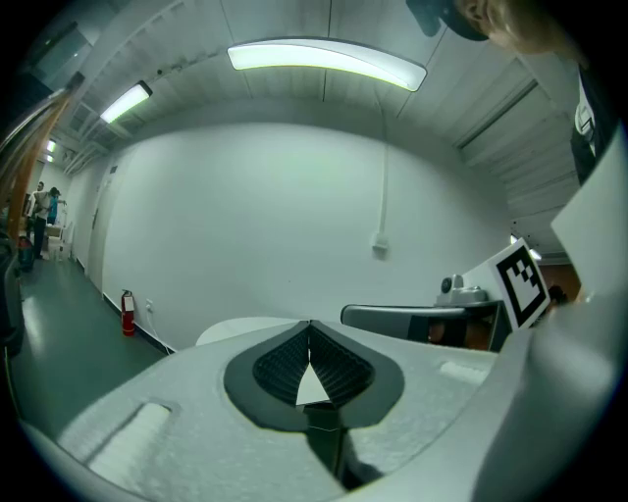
Operator: Please tell me whether the point at [321, 152] or the point at [263, 322] is farther from the camera.
Robot: The point at [321, 152] sits farther back.
Operator: is the point at [331, 220] closer than 0.7m to the camera
(Y/N)
Robot: N
Operator: Tell me the distance between the point at [390, 134] and the point at [337, 304]. Report lengths in meters.
Robot: My estimate is 1.39m.
Operator: Let me know the depth of the point at [390, 134]. Report lengths in meters.
Robot: Approximately 0.96m.
Operator: Need depth of the point at [337, 304] from the camera. Report lengths in meters.
Robot: Close to 0.90m.
